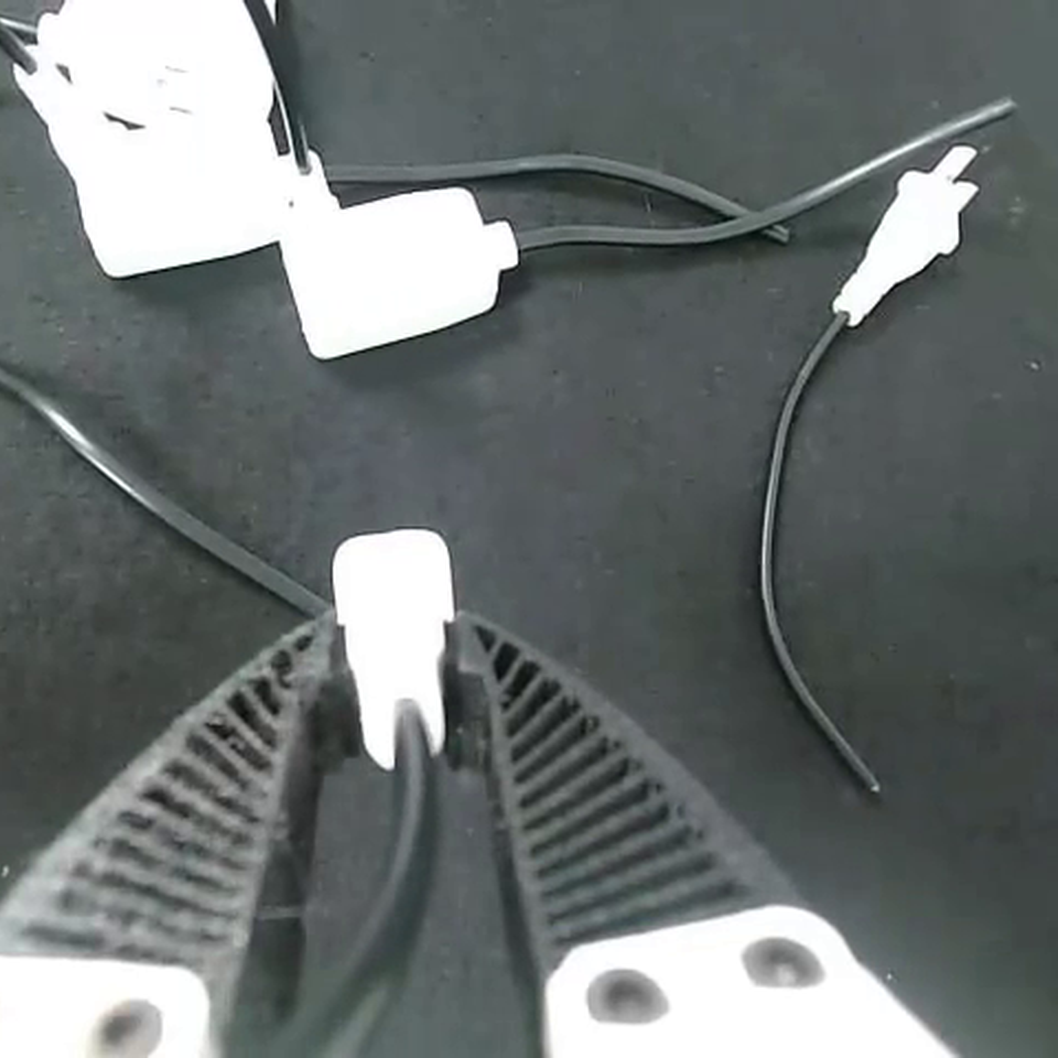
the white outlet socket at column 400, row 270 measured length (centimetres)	5.7
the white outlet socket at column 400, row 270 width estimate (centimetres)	3.3
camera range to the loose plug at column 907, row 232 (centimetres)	25.2
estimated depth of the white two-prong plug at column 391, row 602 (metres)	0.131
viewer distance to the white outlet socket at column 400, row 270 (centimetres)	24.0
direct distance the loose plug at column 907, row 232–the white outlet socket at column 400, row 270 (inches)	5.0
